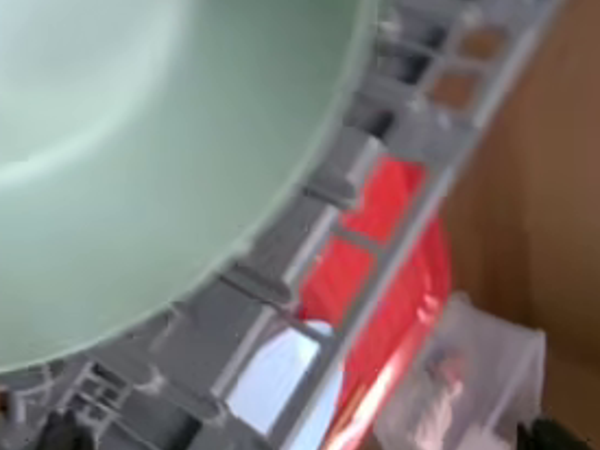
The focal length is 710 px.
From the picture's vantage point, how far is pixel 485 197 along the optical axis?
746 mm

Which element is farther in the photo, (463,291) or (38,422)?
(463,291)

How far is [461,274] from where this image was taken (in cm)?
77.8

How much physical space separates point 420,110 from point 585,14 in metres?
0.305

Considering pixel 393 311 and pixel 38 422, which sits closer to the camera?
pixel 38 422

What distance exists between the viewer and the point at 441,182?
0.353m

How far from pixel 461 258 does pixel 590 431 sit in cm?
58.1

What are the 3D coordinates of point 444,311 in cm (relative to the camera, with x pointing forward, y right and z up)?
(77.2, 15.7, -9.3)

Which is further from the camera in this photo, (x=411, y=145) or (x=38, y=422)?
(x=411, y=145)

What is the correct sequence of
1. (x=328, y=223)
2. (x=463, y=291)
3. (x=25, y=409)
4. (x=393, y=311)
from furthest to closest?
(x=463, y=291) > (x=393, y=311) > (x=328, y=223) > (x=25, y=409)

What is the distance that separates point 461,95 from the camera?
0.373 m

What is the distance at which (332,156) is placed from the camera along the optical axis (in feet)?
1.220

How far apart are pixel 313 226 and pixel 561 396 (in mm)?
988

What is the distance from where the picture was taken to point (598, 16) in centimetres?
58.2

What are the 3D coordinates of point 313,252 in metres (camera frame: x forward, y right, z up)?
(0.357, 0.007, -0.014)

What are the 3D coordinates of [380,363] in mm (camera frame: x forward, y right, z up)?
(662, 75, -129)

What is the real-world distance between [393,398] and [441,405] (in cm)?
4.9

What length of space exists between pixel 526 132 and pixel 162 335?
1.795ft

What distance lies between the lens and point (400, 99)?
1.236 feet

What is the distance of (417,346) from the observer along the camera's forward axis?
0.721 metres

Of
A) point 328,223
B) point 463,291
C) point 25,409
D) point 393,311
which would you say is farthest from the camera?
point 463,291

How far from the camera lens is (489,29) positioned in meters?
0.383
